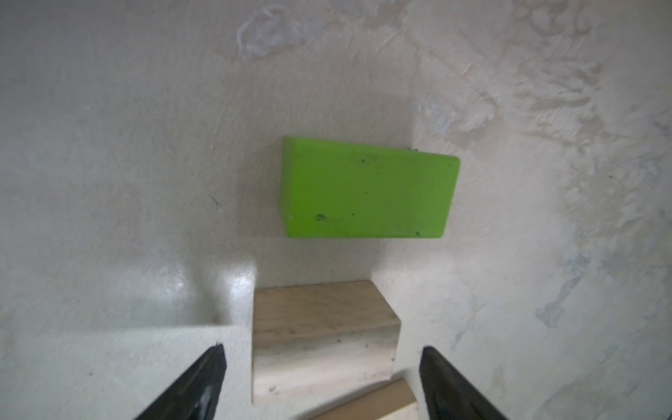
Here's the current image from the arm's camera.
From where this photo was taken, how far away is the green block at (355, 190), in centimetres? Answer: 7.6 centimetres.
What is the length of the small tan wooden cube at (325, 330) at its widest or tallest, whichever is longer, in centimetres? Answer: Somewhere around 6.0 centimetres.
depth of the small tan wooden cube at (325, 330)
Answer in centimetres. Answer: Somewhere near 9.3 centimetres.
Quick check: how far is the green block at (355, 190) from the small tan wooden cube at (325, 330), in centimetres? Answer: Roughly 5.4 centimetres in a straight line.
